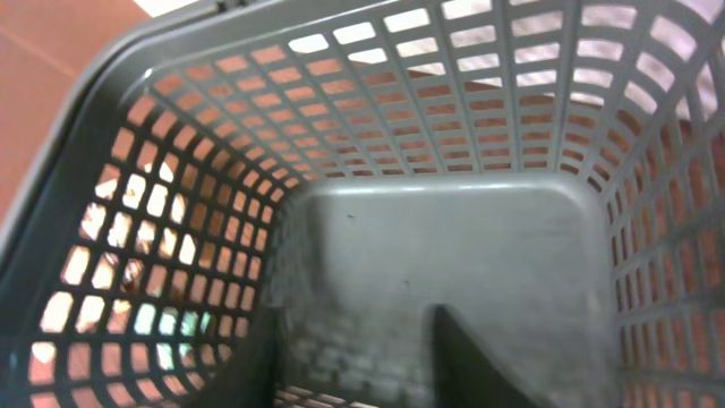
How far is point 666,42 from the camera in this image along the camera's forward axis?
0.185 m

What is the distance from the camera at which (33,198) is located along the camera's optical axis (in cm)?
26.0

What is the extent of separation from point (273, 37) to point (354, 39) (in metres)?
0.058

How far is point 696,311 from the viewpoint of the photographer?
0.637 feet

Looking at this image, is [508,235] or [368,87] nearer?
[368,87]

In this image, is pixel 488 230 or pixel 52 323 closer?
pixel 52 323

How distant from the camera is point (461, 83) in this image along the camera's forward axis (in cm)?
26.8

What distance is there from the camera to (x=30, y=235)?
256mm

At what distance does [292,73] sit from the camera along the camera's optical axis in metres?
0.287

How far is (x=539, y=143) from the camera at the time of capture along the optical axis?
31.4cm

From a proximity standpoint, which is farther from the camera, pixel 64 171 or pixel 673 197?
pixel 64 171

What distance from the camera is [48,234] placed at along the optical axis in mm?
266

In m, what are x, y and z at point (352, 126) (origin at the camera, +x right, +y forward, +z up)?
(-0.006, 0.342, 0.071)

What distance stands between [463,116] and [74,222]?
0.319 m

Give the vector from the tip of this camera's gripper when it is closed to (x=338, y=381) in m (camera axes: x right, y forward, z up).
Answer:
(-0.021, 0.277, -0.147)

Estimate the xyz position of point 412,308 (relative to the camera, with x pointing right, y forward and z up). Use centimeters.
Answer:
(5.4, 36.6, -10.6)

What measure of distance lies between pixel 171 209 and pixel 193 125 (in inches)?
3.30

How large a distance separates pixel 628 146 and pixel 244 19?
277 mm

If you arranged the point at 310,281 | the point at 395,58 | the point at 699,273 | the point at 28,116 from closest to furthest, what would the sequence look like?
the point at 699,273 < the point at 395,58 < the point at 310,281 < the point at 28,116

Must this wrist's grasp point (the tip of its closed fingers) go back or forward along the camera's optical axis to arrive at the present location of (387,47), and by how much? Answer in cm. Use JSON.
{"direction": "forward", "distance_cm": 15.2}

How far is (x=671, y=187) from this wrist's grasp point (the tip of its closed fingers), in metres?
0.216

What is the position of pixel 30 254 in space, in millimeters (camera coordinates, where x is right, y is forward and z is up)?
(-231, 256, -37)

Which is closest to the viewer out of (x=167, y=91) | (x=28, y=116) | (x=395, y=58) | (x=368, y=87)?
(x=395, y=58)

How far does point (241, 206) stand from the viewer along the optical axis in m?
0.425

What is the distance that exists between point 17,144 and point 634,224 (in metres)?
1.023

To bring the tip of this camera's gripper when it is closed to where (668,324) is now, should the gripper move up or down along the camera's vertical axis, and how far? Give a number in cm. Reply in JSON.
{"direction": "down", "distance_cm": 3.9}

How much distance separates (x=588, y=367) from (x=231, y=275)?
0.346m
